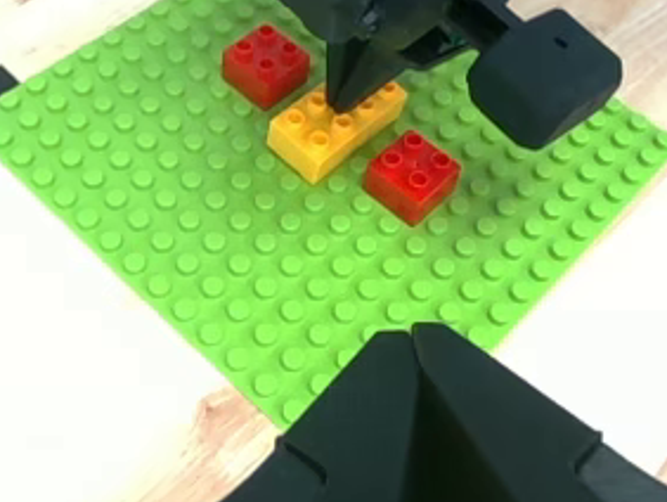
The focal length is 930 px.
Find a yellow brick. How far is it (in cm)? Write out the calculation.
Location: (311, 136)
Edge pixels: (312, 90), (359, 146)
Size in the image = √((359 − 312)² + (146 − 90)²) = 73 px
Actual size ≈ 3.6 cm
Distance = focal length × actual size / size in the image = 930 × 3.6 / 73 = 45.9 cm
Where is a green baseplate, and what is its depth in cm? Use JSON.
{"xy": [277, 268], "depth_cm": 40.7}
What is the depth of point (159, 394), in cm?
36.8
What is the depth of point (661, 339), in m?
0.40
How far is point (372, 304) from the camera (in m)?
0.40
